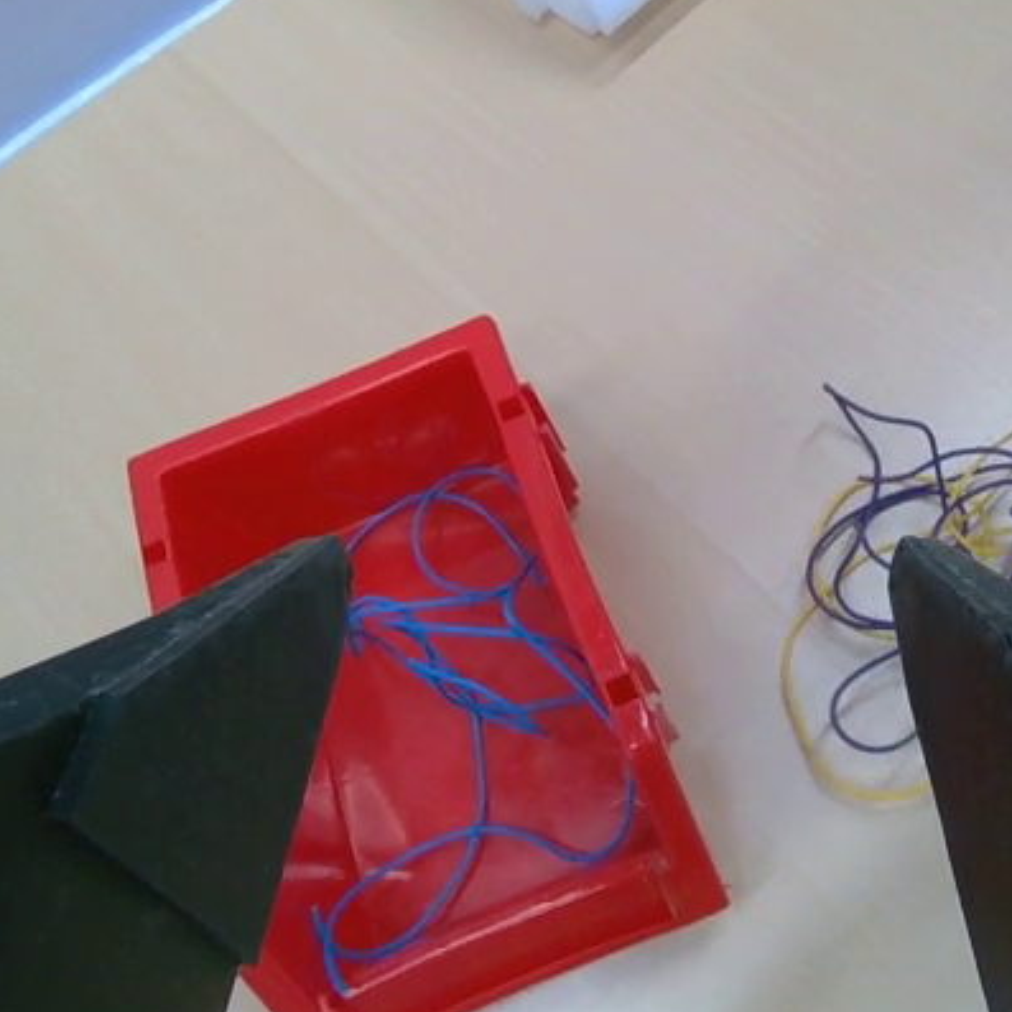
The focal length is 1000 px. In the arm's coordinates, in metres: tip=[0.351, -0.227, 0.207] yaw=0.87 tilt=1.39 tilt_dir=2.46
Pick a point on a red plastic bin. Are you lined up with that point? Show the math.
Red plastic bin: pixel (325, 457)
Where the gripper would land if lowered straight down: (720, 781)
Offset right in the image ≈ -0.118 m
Offset up in the image ≈ 0.093 m
Image right, in the arm's axes = (cos(yaw), sin(yaw)) = (cos(0.87), sin(0.87)) = (0.645, 0.764)
Image up, in the arm's axes = (-sin(yaw), cos(yaw)) = (-0.764, 0.645)
Move = offset right × image right + offset up × image up = -0.118 × (0.645, 0.764) + 0.093 × (-0.764, 0.645) = (-0.147, -0.030) m
Target = tip + move = (0.351, -0.227) + (-0.147, -0.030) = (0.204, -0.257) m
Distance to move = √((-0.147)² + (-0.030)²) = 0.150 m
Lined up (within 0.02 m)? 0.150 ≥ 0.02, so no
